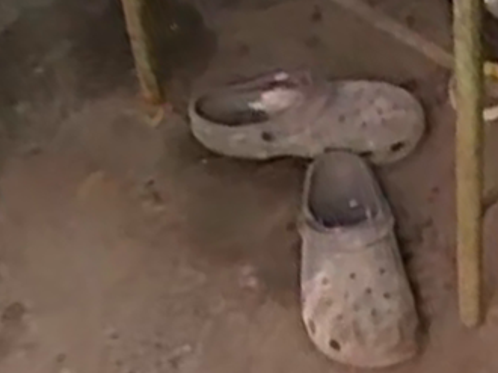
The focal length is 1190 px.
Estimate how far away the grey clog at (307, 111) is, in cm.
149.0
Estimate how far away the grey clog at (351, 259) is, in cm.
134.8
